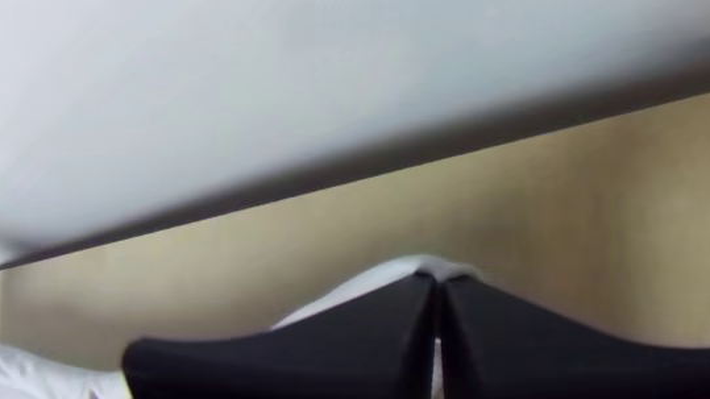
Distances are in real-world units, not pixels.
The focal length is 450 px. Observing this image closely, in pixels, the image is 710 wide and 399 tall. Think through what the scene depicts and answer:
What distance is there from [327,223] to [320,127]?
0.05 metres

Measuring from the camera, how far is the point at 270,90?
0.651 feet

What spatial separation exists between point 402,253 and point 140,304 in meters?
0.18

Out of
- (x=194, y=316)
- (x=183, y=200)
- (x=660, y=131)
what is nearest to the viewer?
(x=660, y=131)

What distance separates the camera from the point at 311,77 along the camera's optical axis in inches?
7.50

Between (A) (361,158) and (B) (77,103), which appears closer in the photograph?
(B) (77,103)

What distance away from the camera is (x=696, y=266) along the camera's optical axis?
4.87 inches

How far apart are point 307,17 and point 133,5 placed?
0.228ft

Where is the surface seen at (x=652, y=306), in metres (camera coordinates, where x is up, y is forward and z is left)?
(-0.039, 0.128, -0.100)

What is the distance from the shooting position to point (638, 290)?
0.13 metres

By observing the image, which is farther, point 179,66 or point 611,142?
point 179,66

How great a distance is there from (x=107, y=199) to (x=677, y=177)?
1.102 feet

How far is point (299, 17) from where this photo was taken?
0.523ft

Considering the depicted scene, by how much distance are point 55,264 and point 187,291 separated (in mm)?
207

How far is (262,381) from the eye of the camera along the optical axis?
40 millimetres

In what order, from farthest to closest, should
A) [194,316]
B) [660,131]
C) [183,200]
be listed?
[183,200] → [194,316] → [660,131]

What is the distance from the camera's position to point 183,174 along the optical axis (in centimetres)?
26.5

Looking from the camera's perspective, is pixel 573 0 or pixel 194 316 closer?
pixel 573 0

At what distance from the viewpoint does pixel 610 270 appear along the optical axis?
0.14 m

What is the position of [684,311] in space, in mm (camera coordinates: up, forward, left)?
(-42, 121, -110)

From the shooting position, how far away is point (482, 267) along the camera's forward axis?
0.541ft

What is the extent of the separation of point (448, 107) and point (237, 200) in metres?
0.15

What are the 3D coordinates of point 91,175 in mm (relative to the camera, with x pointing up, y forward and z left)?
(12, 262, 175)
